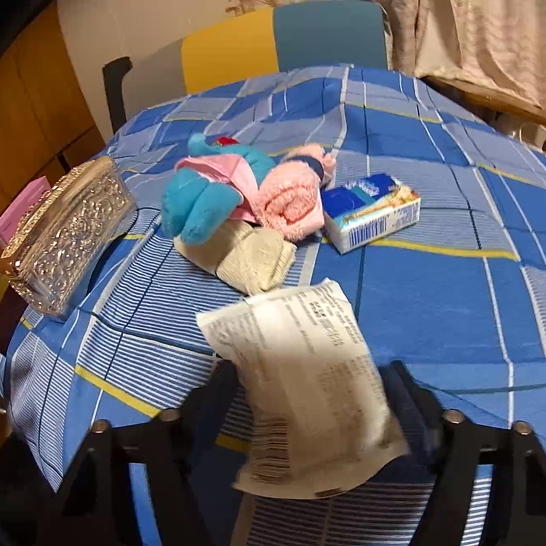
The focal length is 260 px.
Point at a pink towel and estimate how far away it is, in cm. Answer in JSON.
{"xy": [287, 205], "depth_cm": 16.8}
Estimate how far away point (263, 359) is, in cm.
11.4
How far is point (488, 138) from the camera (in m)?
0.298
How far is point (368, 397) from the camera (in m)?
0.100
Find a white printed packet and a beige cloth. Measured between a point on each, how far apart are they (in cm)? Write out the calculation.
White printed packet: at (327, 429), depth ≈ 10.0 cm
Beige cloth: at (250, 258), depth ≈ 16.2 cm
Gap in the image plane ≈ 9.2 cm
Depth gap = 16.2 - 10.0 = 6.2 cm
Straight-line distance = √(gap in the image plane² + depth gap²) = √(9.2² + 6.2²) = 11.1 cm
